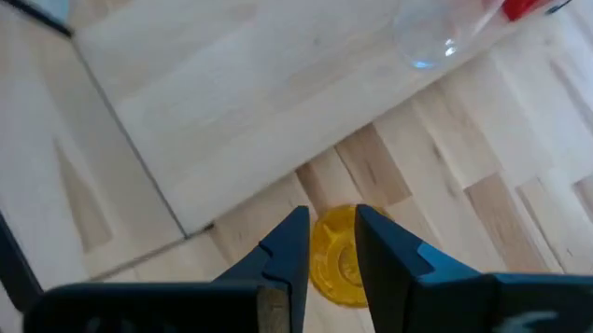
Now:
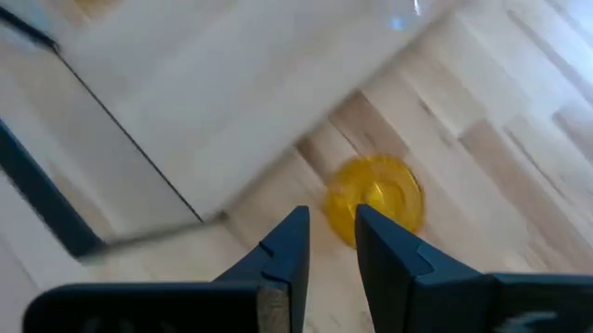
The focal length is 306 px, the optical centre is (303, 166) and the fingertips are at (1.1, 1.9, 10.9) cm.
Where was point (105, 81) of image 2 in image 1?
[110, 75]
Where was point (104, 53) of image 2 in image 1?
[113, 46]
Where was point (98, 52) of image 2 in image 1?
[108, 44]
